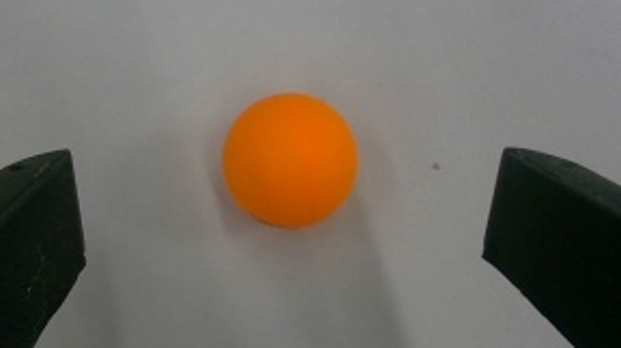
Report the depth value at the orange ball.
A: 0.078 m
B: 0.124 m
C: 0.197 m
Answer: B
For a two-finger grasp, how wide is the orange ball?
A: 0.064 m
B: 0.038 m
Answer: B
